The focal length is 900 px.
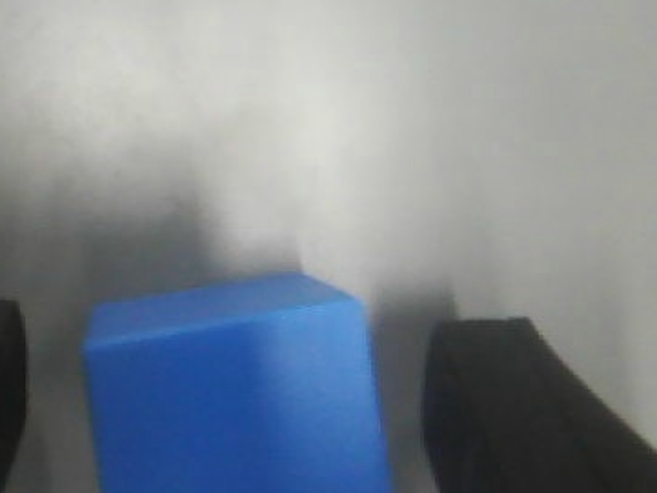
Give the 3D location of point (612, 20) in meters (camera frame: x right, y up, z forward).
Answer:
(0.044, 0.035, 0.144)

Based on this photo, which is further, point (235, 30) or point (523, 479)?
point (235, 30)

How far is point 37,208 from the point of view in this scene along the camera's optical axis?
0.136m

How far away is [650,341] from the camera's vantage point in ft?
0.495

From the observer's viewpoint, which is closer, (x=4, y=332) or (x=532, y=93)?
(x=4, y=332)

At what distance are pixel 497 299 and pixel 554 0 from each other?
0.153ft

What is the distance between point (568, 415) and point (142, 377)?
4.7 cm

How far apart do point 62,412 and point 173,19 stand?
0.207ft

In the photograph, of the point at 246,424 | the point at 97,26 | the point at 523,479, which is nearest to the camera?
the point at 523,479

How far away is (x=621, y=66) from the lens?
5.72 inches

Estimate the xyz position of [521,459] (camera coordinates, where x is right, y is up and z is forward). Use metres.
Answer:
(0.018, -0.020, 0.093)

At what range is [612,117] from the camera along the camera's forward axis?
0.146 m

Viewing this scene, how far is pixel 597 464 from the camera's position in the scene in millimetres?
92

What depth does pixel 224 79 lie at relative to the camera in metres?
0.136

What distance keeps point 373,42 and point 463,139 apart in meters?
0.020

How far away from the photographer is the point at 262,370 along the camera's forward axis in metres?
0.112

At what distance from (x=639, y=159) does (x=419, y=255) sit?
0.124 ft

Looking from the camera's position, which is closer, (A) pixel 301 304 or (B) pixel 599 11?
(A) pixel 301 304

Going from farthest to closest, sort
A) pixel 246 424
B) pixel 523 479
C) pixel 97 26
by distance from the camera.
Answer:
pixel 97 26, pixel 246 424, pixel 523 479

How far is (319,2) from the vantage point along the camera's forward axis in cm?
13.7

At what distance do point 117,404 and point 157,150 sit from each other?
0.045m

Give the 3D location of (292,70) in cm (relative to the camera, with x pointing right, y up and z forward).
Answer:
(-0.5, 2.7, 13.7)

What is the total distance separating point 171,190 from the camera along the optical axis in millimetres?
138
